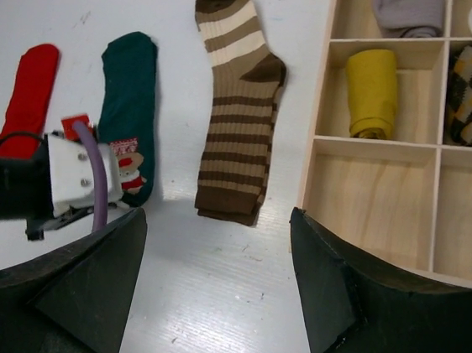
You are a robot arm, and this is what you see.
**Question:** If the striped sock at (249, 72) and the teal sock at (129, 57) got mixed up and traded places, where would the teal sock at (129, 57) sit relative to the striped sock at (249, 72) afterward, left or right?
**Answer:** Right.

**Question:** Nudging the teal sock at (129, 57) sideways with fingers on its left side in the camera's view: away from the gripper or toward the gripper?
**Answer:** Toward the gripper.

